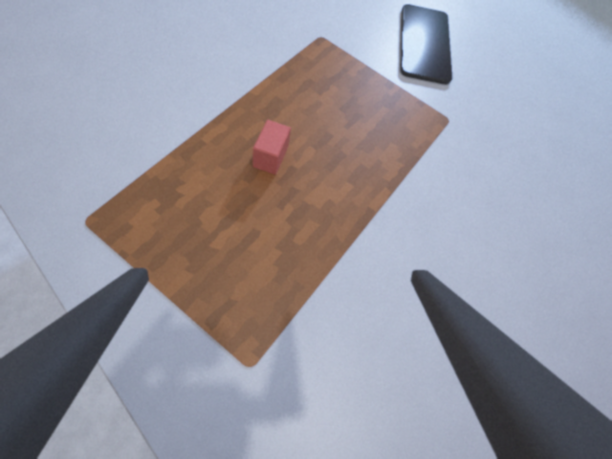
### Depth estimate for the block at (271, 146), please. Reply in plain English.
Depth: 352 mm.

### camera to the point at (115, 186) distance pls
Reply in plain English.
That's 351 mm.

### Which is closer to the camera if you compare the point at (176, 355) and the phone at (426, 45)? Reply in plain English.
It's the point at (176, 355).

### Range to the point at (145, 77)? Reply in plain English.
I'd estimate 414 mm.

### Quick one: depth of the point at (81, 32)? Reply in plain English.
Roughly 430 mm.

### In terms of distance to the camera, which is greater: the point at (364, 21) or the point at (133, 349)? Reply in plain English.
Looks like the point at (364, 21).

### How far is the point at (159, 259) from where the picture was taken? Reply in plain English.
325 mm or so.

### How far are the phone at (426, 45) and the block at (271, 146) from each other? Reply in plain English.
~299 mm

